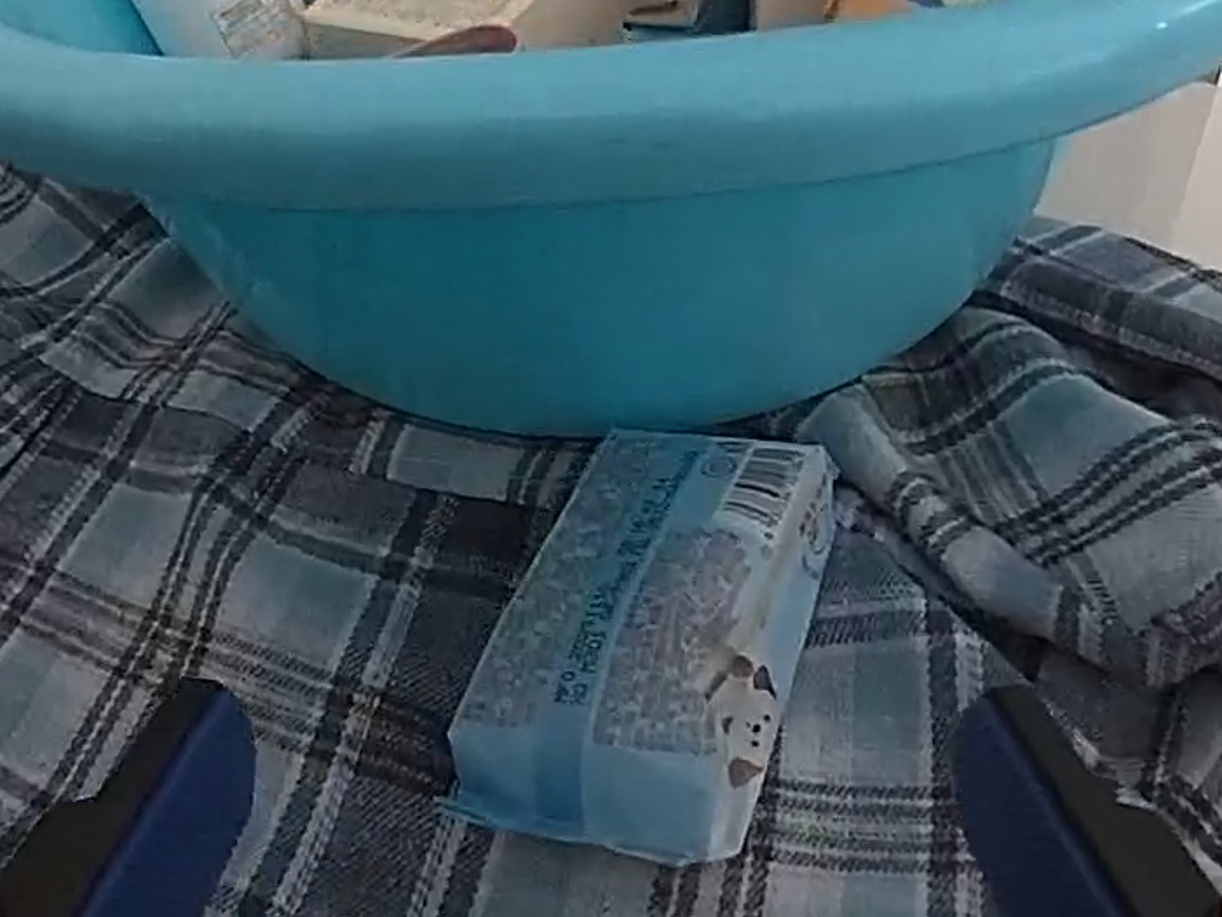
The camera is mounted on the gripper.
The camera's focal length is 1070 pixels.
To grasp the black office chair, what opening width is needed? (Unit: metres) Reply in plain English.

I can't find the black office chair in this picture.

